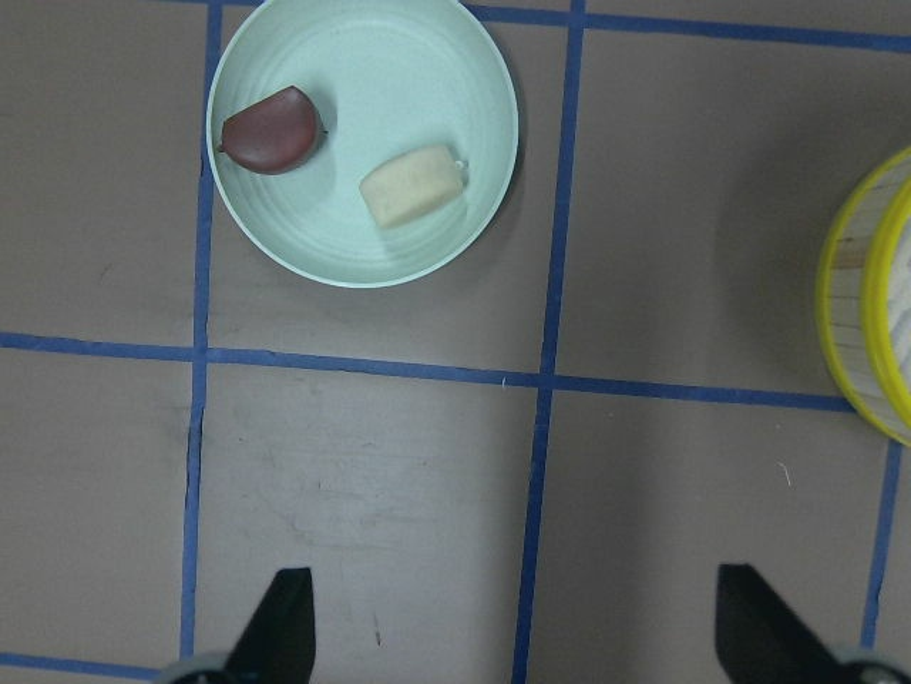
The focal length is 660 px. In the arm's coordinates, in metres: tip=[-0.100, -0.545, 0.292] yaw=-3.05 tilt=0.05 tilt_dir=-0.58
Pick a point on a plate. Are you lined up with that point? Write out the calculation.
Plate: at (400, 77)
Spot straight below the gripper: (494, 396)
Gap right in the picture: about -0.061 m
Gap up in the picture: about 0.212 m
Picture right, in the arm's axes = (cos(yaw), sin(yaw)) = (cos(-3.05), sin(-3.05)) = (-0.996, -0.091)
Picture up, in the arm's axes = (-sin(yaw), cos(yaw)) = (0.091, -0.996)
Move = gap right * picture right + gap up * picture up = -0.061 * (-0.996, -0.091) + 0.212 * (0.091, -0.996) = (0.080, -0.206) m
Goal = tip + move = (-0.100, -0.545) + (0.080, -0.206) = (-0.020, -0.751) m
Length of the move = sqrt(0.080^2 + (-0.206)^2) = 0.221 m
Lined up (within 0.02 m)? 0.221 >= 0.02, so no
